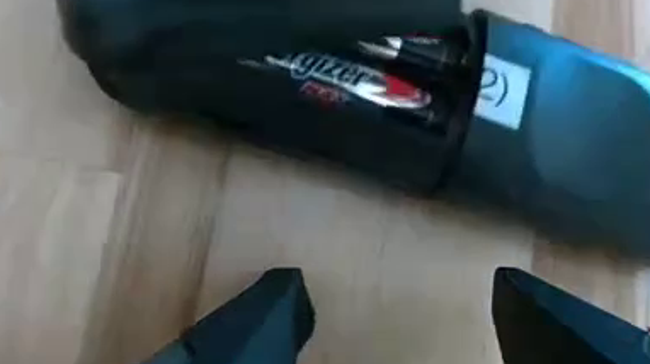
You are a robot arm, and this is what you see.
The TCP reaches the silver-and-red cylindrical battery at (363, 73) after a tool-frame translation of one centimetre to the left, four centimetres up and zero centimetres back.
